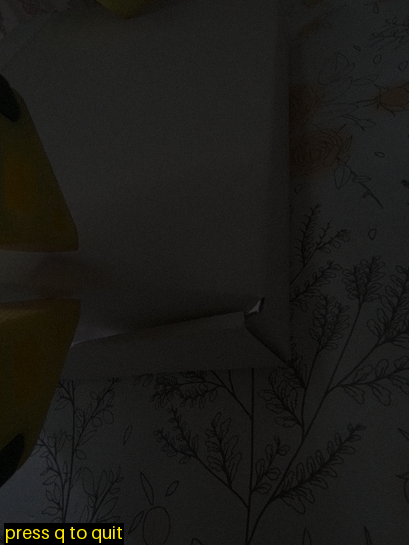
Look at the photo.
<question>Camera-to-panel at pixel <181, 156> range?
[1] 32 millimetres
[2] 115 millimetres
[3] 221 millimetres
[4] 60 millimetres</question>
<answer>2</answer>
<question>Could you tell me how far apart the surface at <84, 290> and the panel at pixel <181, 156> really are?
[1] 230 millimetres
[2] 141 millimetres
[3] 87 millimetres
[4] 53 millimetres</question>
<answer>4</answer>
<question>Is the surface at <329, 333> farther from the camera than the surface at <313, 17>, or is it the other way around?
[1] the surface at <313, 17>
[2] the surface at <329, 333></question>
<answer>1</answer>
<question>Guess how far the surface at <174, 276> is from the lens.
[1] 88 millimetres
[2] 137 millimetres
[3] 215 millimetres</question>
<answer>1</answer>
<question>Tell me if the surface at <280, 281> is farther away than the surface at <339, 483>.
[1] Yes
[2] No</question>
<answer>1</answer>
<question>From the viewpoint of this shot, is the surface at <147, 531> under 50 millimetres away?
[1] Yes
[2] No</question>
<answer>2</answer>
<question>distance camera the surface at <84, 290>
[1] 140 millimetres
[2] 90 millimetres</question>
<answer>2</answer>
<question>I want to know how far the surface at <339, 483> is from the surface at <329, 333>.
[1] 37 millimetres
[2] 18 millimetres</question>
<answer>1</answer>
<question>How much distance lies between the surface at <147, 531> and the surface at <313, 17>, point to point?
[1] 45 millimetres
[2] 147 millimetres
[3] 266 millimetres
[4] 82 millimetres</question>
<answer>3</answer>
